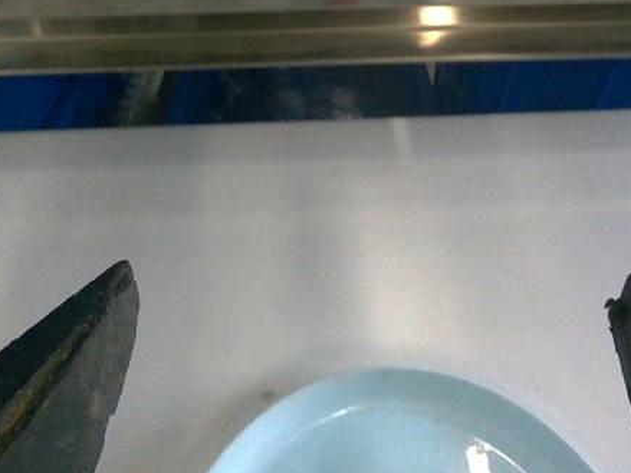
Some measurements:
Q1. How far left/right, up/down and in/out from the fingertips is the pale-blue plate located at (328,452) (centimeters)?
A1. 0.8cm to the left; 16.1cm down; 6.9cm forward

